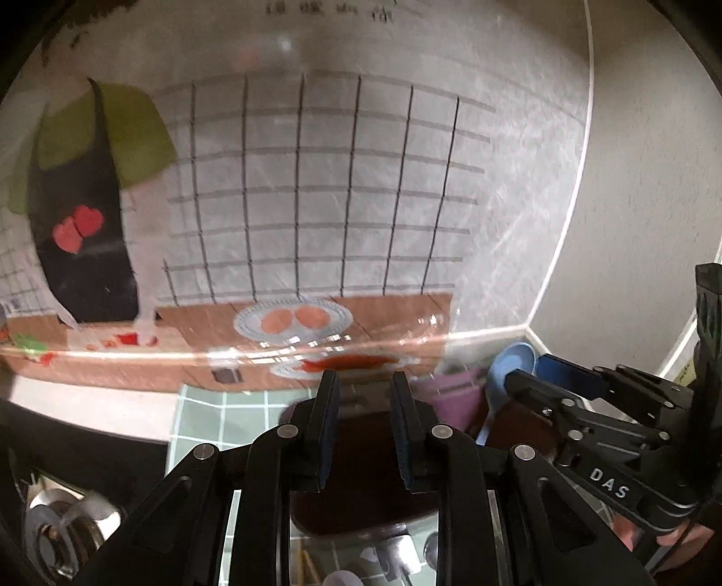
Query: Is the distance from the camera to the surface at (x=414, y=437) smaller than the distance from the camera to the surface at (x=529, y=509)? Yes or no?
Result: No
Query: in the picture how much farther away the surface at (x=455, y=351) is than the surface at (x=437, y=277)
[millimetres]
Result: 56 mm
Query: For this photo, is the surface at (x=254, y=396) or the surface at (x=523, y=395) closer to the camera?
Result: The surface at (x=523, y=395)
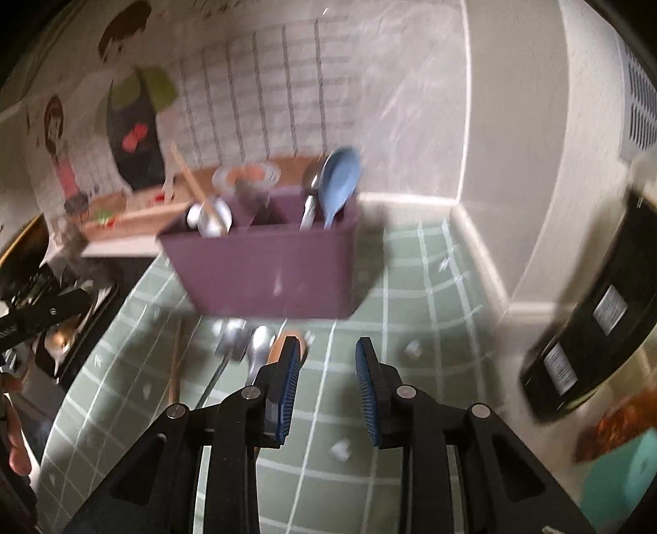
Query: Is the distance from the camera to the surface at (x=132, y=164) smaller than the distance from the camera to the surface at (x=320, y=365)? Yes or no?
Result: No
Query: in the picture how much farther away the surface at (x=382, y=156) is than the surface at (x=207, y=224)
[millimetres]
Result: 54 mm
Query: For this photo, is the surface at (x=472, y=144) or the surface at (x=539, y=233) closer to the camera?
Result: The surface at (x=539, y=233)
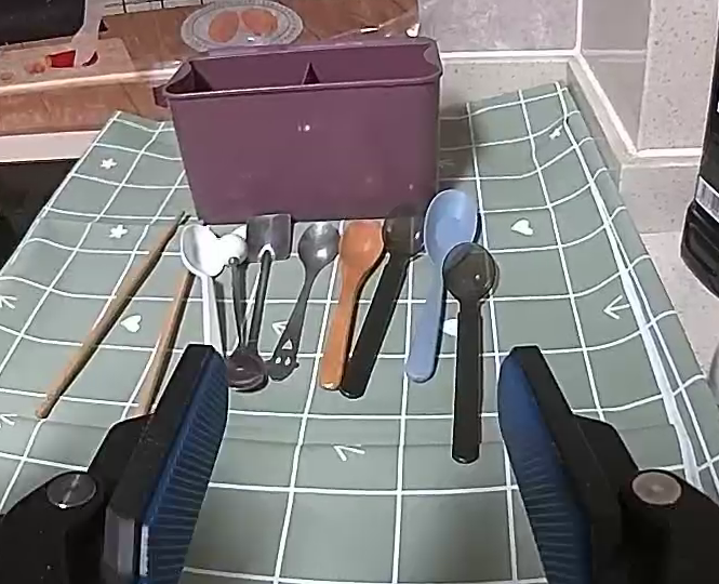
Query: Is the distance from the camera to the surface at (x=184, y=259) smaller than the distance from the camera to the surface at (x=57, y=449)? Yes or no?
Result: No
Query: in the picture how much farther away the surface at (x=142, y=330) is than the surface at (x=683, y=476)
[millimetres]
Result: 126 mm
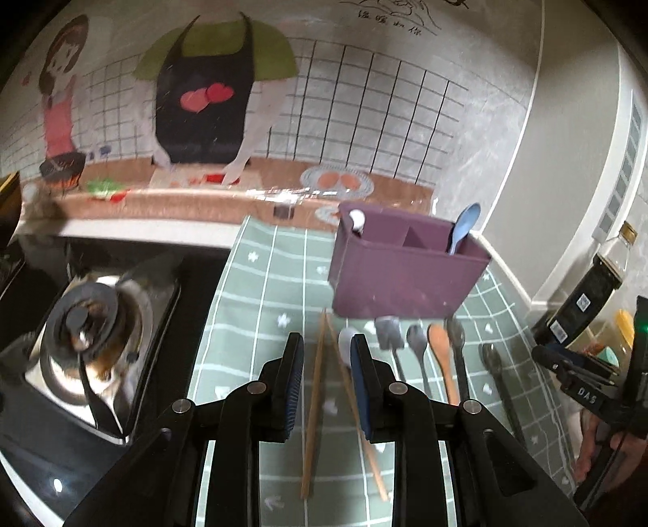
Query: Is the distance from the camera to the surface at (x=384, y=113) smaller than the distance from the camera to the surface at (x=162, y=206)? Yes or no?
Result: Yes
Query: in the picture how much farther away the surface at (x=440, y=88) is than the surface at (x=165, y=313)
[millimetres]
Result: 40 mm
